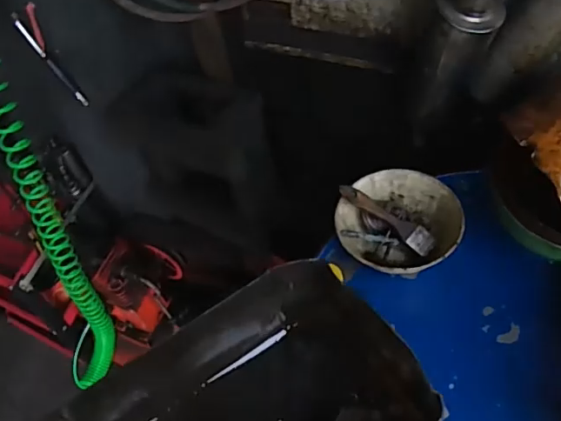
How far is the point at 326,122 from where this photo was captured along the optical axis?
0.853 metres

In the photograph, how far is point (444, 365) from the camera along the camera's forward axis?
591 mm

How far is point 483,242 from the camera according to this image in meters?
0.691

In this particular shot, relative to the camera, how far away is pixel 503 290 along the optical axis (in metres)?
0.638

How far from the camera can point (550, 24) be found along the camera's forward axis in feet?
1.581

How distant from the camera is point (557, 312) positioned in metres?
0.601

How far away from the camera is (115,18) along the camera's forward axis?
2.719 ft

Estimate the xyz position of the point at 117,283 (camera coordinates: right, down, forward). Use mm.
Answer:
(-359, 143, 1132)

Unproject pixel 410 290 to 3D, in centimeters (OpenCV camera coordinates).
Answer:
(16.2, 10.0, 65.5)

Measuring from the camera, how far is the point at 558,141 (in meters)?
0.471

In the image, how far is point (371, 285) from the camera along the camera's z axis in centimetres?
66.5
